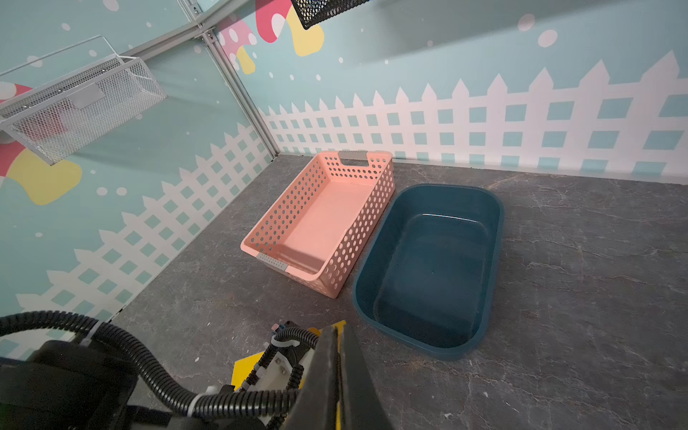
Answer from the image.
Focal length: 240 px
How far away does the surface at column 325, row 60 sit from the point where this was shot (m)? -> ~0.581 meters
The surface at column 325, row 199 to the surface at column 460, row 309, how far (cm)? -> ~37.3 centimeters
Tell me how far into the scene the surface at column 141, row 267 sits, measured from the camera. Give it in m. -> ~0.700 meters
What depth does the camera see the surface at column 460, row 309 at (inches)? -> ~12.8 inches
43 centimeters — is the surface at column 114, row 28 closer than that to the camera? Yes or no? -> no
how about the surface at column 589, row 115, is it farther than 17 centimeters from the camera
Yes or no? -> yes
